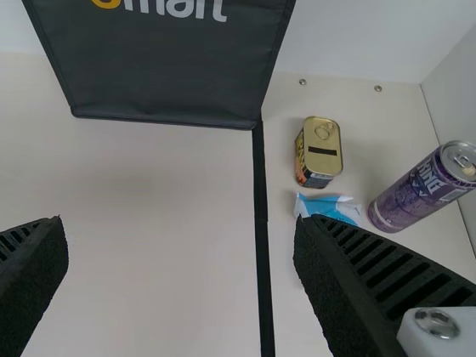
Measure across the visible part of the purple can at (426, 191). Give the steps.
Physical size ≈ 5.7 cm
Endpoints: (413, 167), (437, 209)
Size in the image = √((437 - 413)² + (209 - 167)²) = 48 px
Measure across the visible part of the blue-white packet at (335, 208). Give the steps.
Physical size ≈ 8.7 cm
Endpoints: (295, 203), (363, 212)
Size in the image = √((363 - 295)² + (212 - 203)²) = 69 px
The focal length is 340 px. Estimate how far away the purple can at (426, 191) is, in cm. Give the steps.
Depth = focal length · physical size / size in the image = 340 · 5.7 / 48 = 40.4 cm
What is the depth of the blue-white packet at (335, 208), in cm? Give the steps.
Depth = focal length · physical size / size in the image = 340 · 8.7 / 69 = 42.9 cm
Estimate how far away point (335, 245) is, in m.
0.094
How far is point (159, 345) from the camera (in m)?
0.394
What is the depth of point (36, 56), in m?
0.574
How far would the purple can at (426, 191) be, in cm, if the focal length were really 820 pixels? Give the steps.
Depth = focal length · physical size / size in the image = 820 · 5.7 / 48 = 97.4 cm
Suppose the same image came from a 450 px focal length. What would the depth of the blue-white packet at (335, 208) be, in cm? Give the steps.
Depth = focal length · physical size / size in the image = 450 · 8.7 / 69 = 56.7 cm
